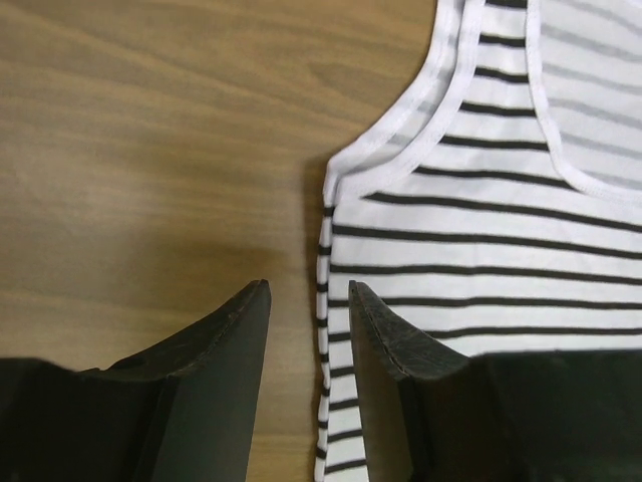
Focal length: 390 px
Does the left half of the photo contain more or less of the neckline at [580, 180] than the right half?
Less.
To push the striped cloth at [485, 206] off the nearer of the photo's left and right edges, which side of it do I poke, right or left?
Left.
